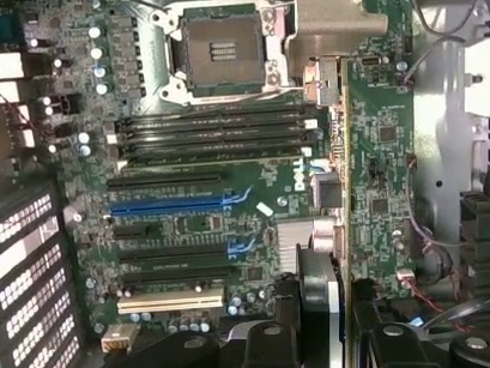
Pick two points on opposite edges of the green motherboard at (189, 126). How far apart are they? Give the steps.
Real size ≈ 28.9 cm
Endpoints: (36, 134), (412, 116)
Size in pixels = √((412 - 36)² + (134 - 116)²) = 376 px
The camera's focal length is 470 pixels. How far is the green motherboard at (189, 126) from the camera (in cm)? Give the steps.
Depth = focal length × real size / size in pixels = 470 × 28.9 / 376 = 36.1 cm
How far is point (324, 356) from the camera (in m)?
0.131
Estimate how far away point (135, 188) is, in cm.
37.2
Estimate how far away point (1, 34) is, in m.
0.340
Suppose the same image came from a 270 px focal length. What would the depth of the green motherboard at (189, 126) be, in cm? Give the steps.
Depth = focal length × real size / size in pixels = 270 × 28.9 / 376 = 20.8 cm
